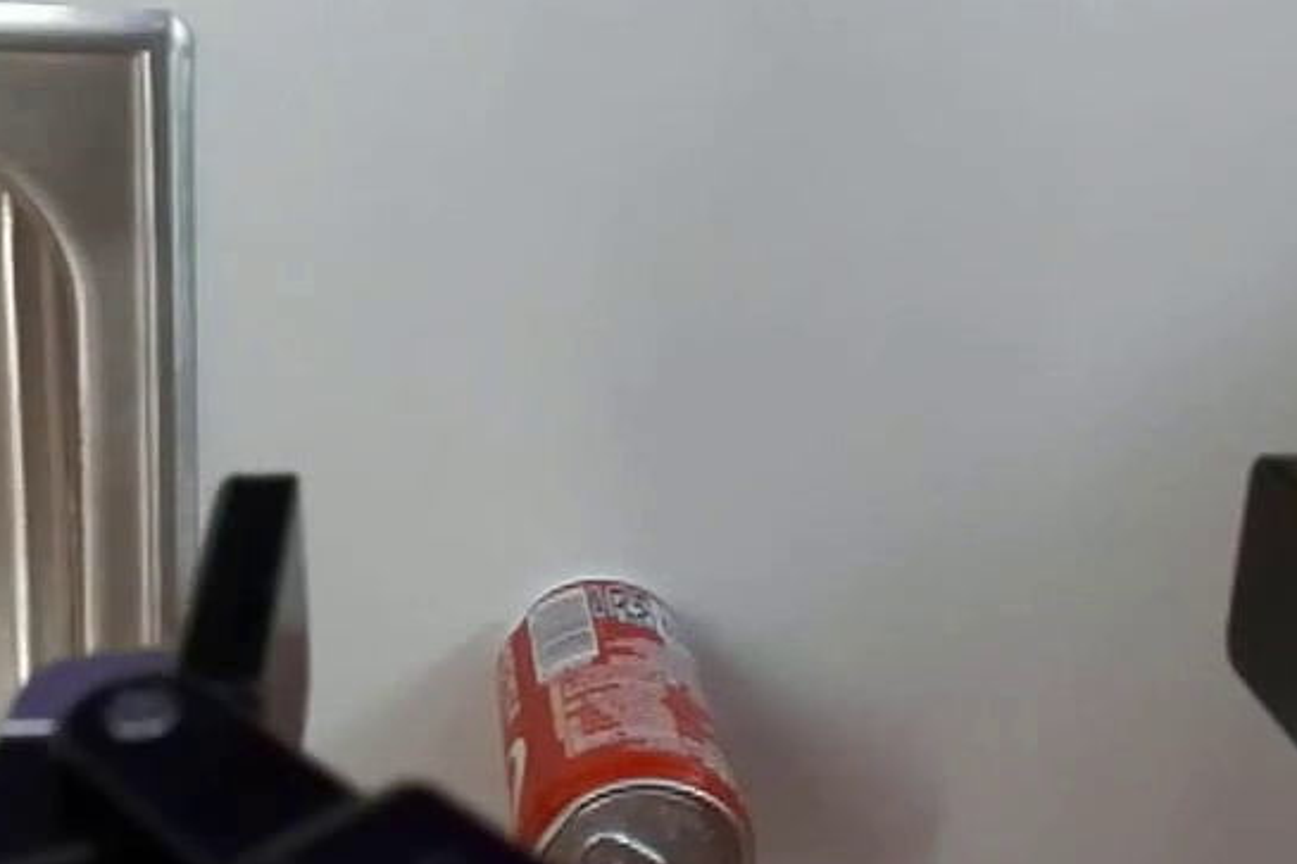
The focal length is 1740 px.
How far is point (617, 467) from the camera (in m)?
0.49
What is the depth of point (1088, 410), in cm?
48.6
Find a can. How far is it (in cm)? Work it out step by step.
Location: (608, 703)
Endpoints: (506, 804), (714, 728)
Span in pixels = sqrt((714 - 506)**2 + (804 - 728)**2) = 221 px
Physical span ~ 5.5 cm
Depth = focal length * physical span / span in pixels = 1740 * 5.5 / 221 = 43.3 cm
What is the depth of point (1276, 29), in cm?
45.3
